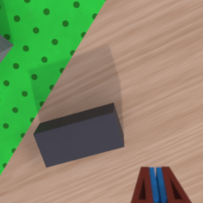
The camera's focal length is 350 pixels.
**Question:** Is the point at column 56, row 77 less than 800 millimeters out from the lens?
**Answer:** yes

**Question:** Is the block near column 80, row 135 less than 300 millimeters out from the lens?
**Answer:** no

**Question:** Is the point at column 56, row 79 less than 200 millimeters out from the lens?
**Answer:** no

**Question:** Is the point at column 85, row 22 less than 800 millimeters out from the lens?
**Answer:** yes

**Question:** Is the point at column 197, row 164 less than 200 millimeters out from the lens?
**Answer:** no

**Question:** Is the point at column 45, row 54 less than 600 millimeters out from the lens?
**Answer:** yes

